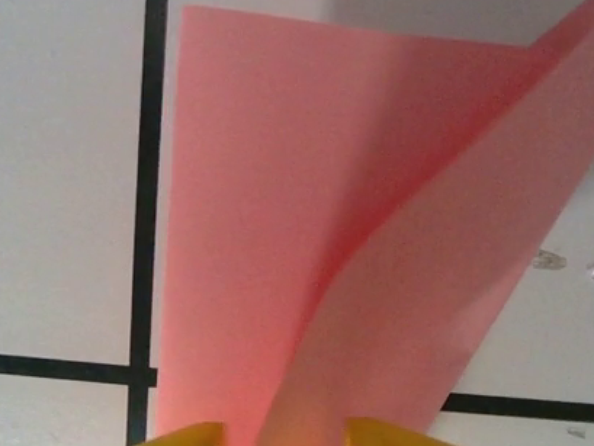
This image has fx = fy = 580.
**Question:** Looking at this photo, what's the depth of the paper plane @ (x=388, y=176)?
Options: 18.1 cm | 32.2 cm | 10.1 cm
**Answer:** 10.1 cm

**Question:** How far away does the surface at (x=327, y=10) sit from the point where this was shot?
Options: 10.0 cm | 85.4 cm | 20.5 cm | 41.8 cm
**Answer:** 10.0 cm

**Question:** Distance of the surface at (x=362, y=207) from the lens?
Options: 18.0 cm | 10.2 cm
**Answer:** 10.2 cm

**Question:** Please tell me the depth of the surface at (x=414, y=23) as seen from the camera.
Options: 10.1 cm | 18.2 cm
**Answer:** 10.1 cm

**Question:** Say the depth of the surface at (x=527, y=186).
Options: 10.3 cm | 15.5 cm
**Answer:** 10.3 cm

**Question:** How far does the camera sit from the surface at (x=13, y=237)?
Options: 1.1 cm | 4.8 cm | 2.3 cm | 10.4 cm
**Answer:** 10.4 cm

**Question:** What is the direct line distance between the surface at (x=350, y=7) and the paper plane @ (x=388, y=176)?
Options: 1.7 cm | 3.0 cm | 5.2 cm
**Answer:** 3.0 cm

